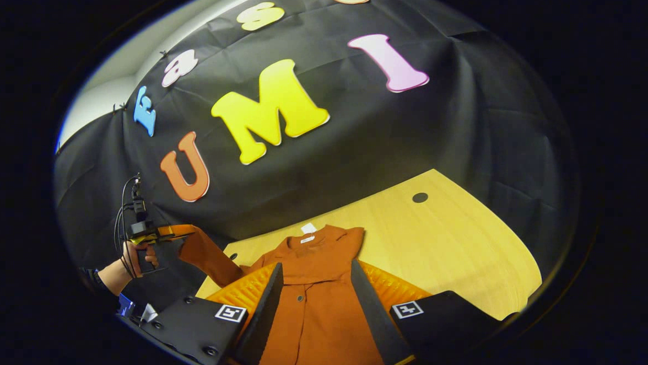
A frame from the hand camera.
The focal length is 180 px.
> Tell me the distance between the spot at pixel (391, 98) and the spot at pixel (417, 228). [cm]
roughly 46.9 cm
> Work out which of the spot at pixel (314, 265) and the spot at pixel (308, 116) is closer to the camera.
the spot at pixel (314, 265)
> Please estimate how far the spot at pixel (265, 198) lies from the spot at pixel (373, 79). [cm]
roughly 64.2 cm
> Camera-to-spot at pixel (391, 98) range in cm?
roughly 50.2 cm
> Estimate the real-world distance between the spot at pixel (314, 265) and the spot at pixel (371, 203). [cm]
roughly 33.8 cm
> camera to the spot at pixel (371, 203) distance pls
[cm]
roughly 65.6 cm
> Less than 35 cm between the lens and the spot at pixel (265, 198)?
nope
